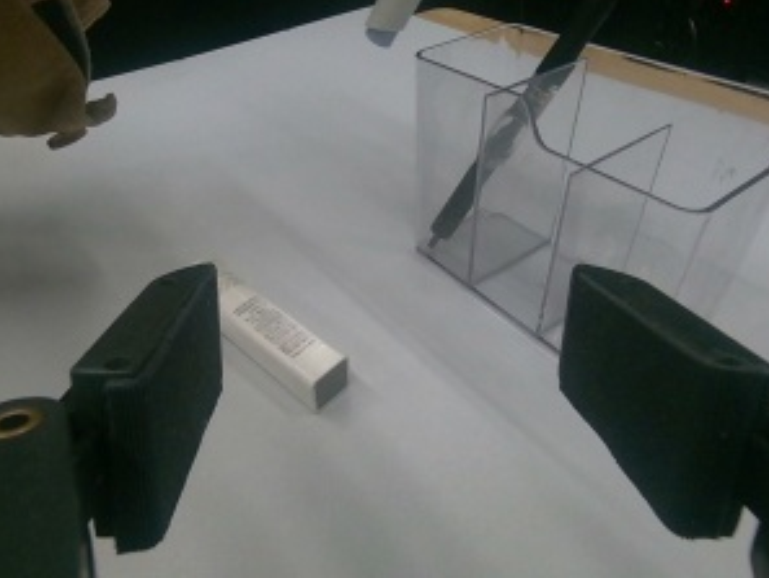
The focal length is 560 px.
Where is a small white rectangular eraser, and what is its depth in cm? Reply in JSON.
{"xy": [283, 343], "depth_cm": 22.1}
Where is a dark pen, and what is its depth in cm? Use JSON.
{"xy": [506, 123], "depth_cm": 20.4}
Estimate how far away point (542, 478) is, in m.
0.19
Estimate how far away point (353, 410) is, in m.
0.22
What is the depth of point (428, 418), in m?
0.21
